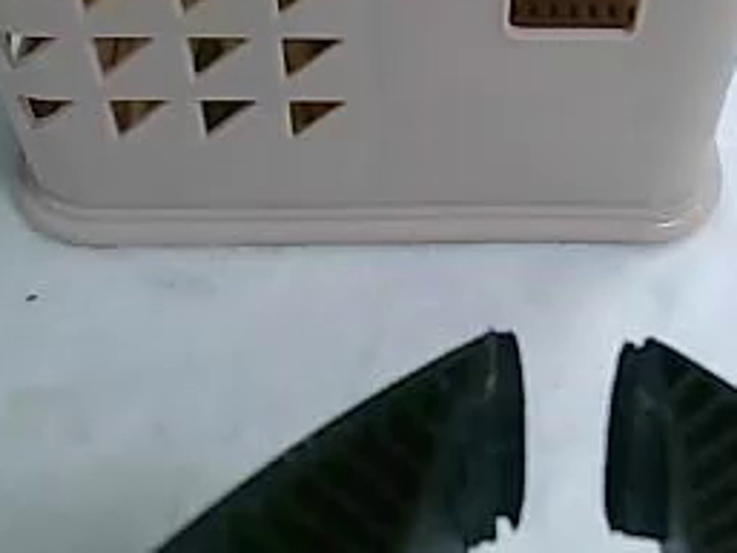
Query: Give me the depth of point column 724, row 233.
Result: 26.0 centimeters
Query: What is the Euclidean distance between point column 724, row 233 and point column 345, row 353?
Result: 8.1 centimeters
Query: Tell which is farther away: point column 18, row 1 or point column 345, row 353.
Result: point column 345, row 353
Query: farther from camera: point column 322, row 95 or point column 623, row 265?
Result: point column 623, row 265
Query: Please tell me the depth of point column 227, row 471 as seen from the camera.
Result: 23.4 centimeters
Query: Distance of point column 322, row 95 relative to point column 227, row 471?
Result: 6.7 centimeters
Query: Length of the straight line joining point column 623, row 265 and point column 18, row 1?
Result: 12.1 centimeters
Query: What's the range from the camera to point column 569, row 219?
Result: 24.9 centimeters
